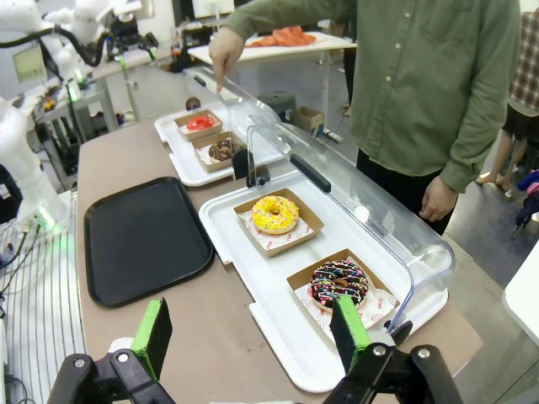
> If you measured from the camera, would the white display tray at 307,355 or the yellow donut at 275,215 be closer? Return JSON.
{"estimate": "white display tray"}
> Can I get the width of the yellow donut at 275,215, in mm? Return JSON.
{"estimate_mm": 92}
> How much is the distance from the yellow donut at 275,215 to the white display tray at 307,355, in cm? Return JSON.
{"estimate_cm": 29.0}
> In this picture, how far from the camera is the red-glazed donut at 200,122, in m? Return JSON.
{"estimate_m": 0.946}
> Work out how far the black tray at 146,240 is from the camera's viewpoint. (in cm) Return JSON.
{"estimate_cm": 61.2}
